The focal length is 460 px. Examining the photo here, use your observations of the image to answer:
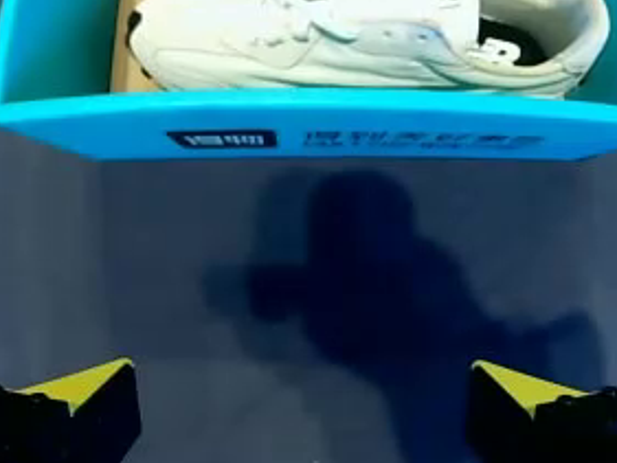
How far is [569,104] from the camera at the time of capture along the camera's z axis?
18.2cm

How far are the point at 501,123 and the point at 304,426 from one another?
0.25m

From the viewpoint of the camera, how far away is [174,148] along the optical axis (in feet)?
0.86

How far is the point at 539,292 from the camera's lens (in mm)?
327

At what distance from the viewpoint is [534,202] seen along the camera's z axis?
0.33 m

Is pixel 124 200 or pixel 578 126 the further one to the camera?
pixel 124 200

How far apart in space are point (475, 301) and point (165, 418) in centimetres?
24.6

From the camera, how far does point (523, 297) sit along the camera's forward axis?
1.070 feet

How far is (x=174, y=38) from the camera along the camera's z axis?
24.5cm

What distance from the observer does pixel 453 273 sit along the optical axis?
0.32 metres

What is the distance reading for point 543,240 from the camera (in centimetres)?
32.6

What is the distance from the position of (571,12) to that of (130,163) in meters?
0.31

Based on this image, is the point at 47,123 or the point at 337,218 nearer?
the point at 47,123

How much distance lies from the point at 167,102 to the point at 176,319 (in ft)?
0.61

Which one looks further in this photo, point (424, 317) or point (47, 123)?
point (424, 317)

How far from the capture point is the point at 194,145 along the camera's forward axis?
263 mm

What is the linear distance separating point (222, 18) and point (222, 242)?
0.492 ft

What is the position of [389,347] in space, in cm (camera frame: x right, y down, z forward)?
(5.8, 8.4, 32.2)

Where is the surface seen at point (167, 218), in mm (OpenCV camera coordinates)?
(-98, -9, 314)

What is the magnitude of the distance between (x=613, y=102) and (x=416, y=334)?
0.725 feet

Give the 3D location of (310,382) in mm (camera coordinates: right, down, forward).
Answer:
(2, 109, 320)
